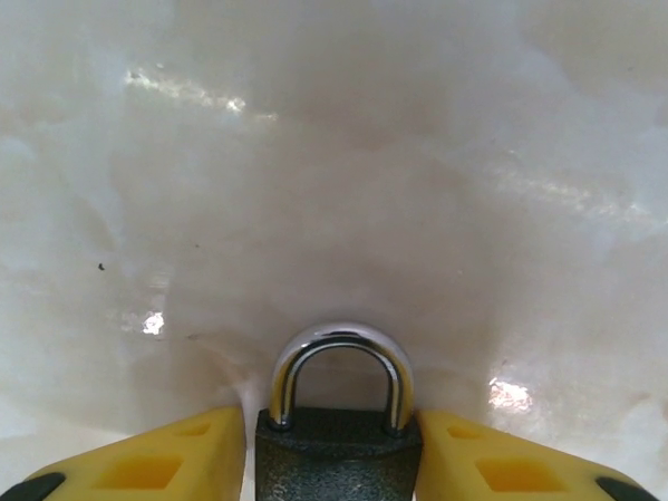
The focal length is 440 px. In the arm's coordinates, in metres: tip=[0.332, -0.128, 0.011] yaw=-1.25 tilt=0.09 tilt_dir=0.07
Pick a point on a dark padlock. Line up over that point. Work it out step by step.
Dark padlock: at (338, 485)
Going straight down, the gripper lands at: (328, 431)
Offset right in the picture ≈ 0.003 m
Offset up in the picture ≈ -0.002 m
Picture right, in the arm's axes = (cos(yaw), sin(yaw)) = (cos(-1.25), sin(-1.25)) = (0.315, -0.949)
Picture up, in the arm's axes = (-sin(yaw), cos(yaw)) = (0.949, 0.315)
Move = offset right × picture right + offset up × picture up = 0.003 × (0.315, -0.949) + (-0.002) × (0.949, 0.315) = (-0.001, -0.003) m
Goal = tip + move = (0.332, -0.128) + (-0.001, -0.003) = (0.331, -0.131) m
Length of the move = √((-0.001)² + (-0.003)²) = 0.003 m
Lined up to begin with (within 0.02 m)? 0.003 < 0.02, so yes
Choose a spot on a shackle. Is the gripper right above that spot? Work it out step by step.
Shackle: at (341, 334)
Going straight down, the gripper lands at: (328, 431)
Offset right in the picture ≈ 0.003 m
Offset up in the picture ≈ 0.028 m
Picture right, in the arm's axes = (cos(yaw), sin(yaw)) = (cos(-1.25), sin(-1.25)) = (0.315, -0.949)
Picture up, in the arm's axes = (-sin(yaw), cos(yaw)) = (0.949, 0.315)
Move = offset right × picture right + offset up × picture up = 0.003 × (0.315, -0.949) + 0.028 × (0.949, 0.315) = (0.028, 0.006) m
Goal = tip + move = (0.332, -0.128) + (0.028, 0.006) = (0.360, -0.122) m
Length of the move = √(0.028² + 0.006²) = 0.029 m
Lined up (within 0.02 m)? 0.029 ≥ 0.02, so no
